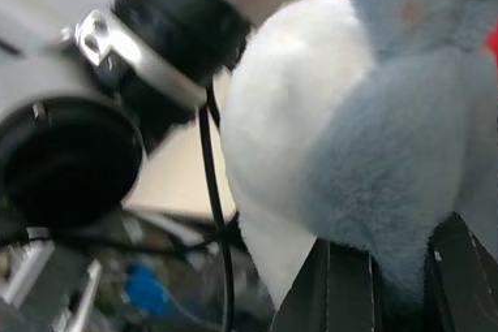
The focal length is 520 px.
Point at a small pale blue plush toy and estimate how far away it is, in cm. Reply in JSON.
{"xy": [360, 116], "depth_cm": 7.3}
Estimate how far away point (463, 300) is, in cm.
6.6
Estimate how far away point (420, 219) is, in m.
0.073
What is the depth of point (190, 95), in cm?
23.0
